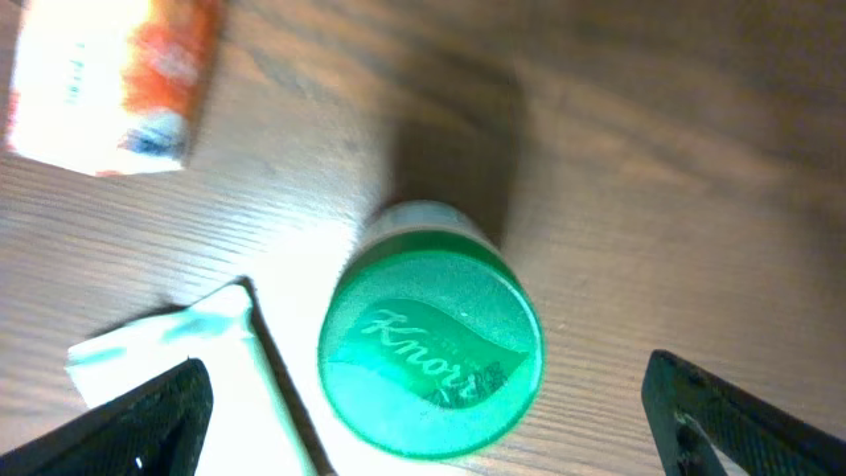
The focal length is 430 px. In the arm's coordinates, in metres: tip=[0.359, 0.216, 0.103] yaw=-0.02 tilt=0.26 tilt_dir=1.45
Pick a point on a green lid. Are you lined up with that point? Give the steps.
Green lid: pixel (430, 355)
Spot straight below the gripper: (416, 344)
Error right in the picture ≈ 0.004 m
Error up in the picture ≈ -0.004 m
Picture right, in the arm's axes = (cos(yaw), sin(yaw)) = (cos(-0.02), sin(-0.02)) = (1.000, -0.020)
Picture up, in the arm's axes = (-sin(yaw), cos(yaw)) = (0.020, 1.000)
Move = error right × picture right + error up × picture up = 0.004 × (1.000, -0.020) + (-0.004) × (0.020, 1.000) = (0.004, -0.004) m
Goal = tip + move = (0.359, 0.216) + (0.004, -0.004) = (0.363, 0.212) m
Length of the move = √(0.004² + (-0.004)²) = 0.006 m
Lined up (within 0.02 m)? 0.006 < 0.02, so yes
